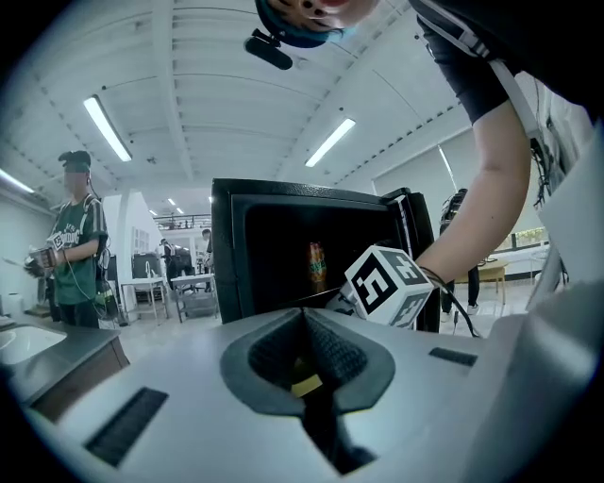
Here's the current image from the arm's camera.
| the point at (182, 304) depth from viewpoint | 8.3 ft |
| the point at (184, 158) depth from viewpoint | 6.7 ft |
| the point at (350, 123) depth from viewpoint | 6.1 ft |
